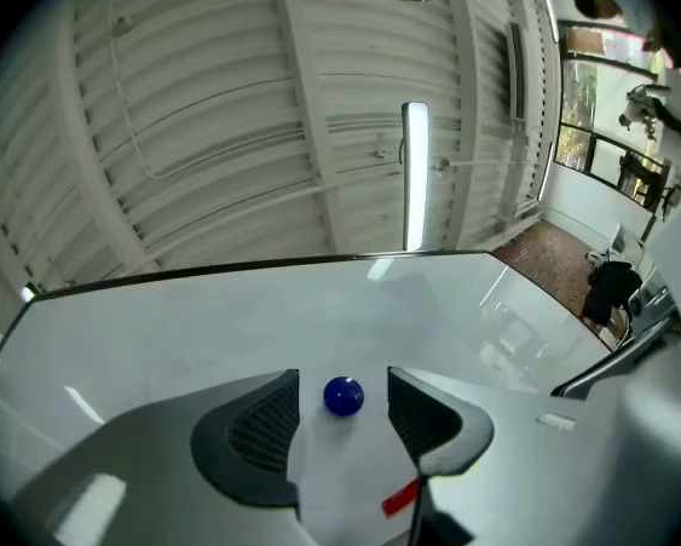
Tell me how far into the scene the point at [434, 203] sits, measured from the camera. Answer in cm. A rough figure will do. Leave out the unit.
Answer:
192
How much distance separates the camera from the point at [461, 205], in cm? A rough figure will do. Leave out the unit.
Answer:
194
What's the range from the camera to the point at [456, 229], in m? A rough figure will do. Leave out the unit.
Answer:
2.16
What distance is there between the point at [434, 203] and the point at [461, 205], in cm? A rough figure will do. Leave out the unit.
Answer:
39
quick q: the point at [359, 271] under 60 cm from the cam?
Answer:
Yes
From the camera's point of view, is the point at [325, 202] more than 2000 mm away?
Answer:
No
